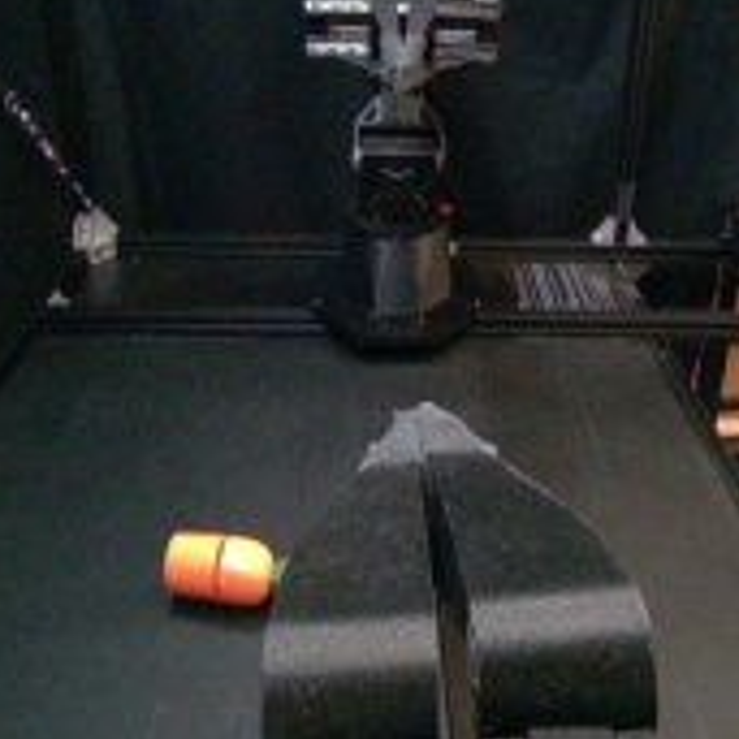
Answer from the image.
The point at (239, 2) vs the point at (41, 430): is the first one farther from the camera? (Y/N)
Y
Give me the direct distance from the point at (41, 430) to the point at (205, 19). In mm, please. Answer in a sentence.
They're about 479 mm apart.
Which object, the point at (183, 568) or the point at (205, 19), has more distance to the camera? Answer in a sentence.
The point at (205, 19) is further away.
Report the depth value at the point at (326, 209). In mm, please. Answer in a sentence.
I'd estimate 1018 mm.
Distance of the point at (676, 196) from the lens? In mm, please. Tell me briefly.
Close to 1000 mm.
